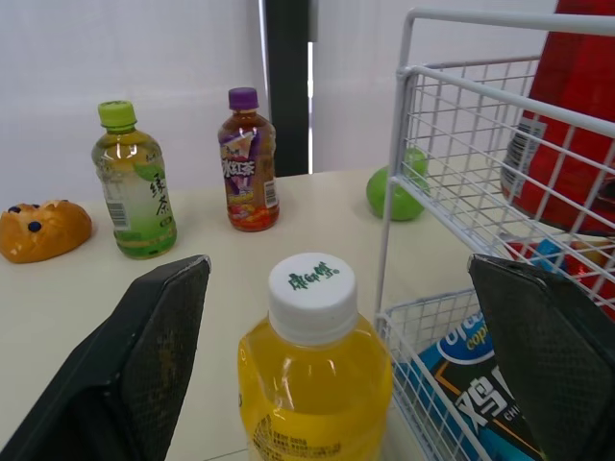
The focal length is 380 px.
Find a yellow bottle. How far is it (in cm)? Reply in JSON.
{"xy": [313, 383], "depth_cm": 12.6}
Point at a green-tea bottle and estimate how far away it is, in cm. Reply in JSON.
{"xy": [135, 182], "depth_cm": 36.4}
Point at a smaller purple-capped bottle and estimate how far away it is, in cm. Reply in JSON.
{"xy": [247, 163], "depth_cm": 40.6}
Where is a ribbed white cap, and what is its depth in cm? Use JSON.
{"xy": [311, 285], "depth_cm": 12.2}
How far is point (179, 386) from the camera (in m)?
0.076
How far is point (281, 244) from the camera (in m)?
0.430
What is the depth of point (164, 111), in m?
0.628
